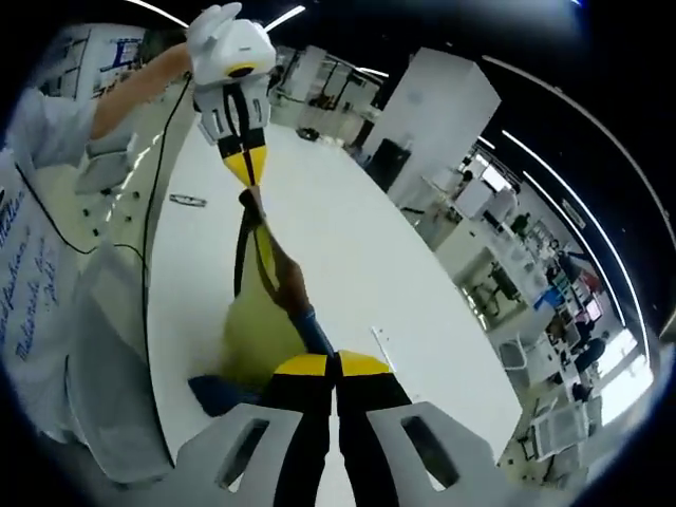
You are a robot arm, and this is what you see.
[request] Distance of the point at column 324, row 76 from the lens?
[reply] 4.72 m
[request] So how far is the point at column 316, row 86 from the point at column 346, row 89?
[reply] 0.86 m
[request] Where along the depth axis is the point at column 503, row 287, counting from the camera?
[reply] 2.36 m
